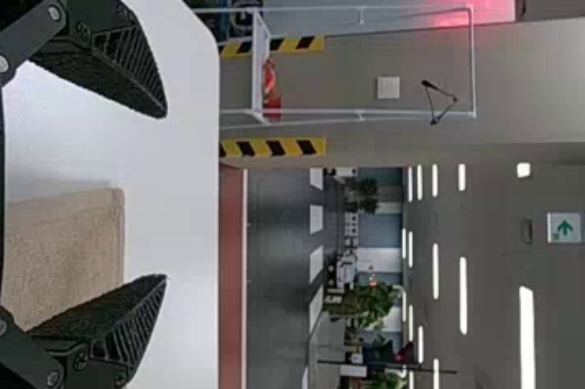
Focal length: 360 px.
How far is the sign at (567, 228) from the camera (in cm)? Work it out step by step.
True span ≈ 24.1 cm
Endpoints: (548, 228), (582, 228)
Span in the image = 582 - 548 = 34 px
Distance from the camera = focal length · true span / span in the image = 360 · 24.1 / 34 = 255.2 cm
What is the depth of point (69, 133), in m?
0.274
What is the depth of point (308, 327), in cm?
634.0
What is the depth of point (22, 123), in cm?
23.6
